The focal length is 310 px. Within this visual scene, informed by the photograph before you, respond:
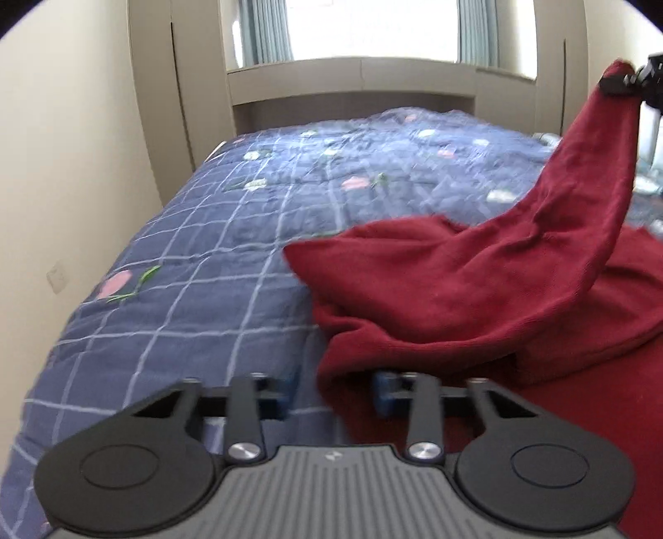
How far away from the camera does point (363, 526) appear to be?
0.040 metres

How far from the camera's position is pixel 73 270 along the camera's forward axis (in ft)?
2.770

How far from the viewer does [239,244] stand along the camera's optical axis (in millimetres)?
295

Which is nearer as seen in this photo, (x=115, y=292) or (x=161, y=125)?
(x=115, y=292)

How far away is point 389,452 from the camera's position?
6.0 cm

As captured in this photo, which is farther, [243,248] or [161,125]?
[161,125]

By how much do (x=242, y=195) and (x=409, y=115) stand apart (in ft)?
2.653

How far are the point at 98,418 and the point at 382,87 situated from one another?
5.610 ft

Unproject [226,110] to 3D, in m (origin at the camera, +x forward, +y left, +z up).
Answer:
(1.339, 0.579, 0.919)

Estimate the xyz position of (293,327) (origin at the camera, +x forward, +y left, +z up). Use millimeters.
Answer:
(201, 28, -27)

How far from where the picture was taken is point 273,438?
135mm

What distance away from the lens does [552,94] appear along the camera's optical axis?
1316 mm

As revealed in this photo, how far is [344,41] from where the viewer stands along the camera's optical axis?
1.582 m

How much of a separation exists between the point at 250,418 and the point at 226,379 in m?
0.104

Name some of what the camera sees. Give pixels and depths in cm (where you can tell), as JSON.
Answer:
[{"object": "blue checked quilt", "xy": [216, 290], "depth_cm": 23.3}, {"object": "dark red garment", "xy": [477, 290]}, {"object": "cream wall", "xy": [62, 166]}]

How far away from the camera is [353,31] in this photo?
154.4 centimetres

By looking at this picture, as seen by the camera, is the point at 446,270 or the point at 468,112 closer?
the point at 446,270

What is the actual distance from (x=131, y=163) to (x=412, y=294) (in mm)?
1658
